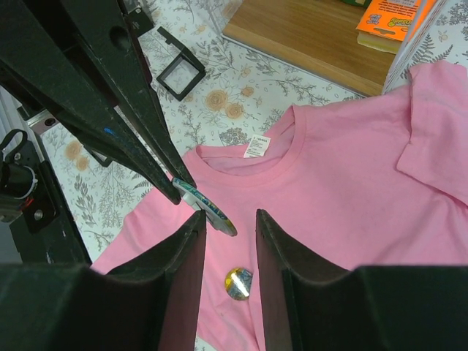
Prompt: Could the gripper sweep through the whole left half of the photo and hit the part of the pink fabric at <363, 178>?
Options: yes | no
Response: no

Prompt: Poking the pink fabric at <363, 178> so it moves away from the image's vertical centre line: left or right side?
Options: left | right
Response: left

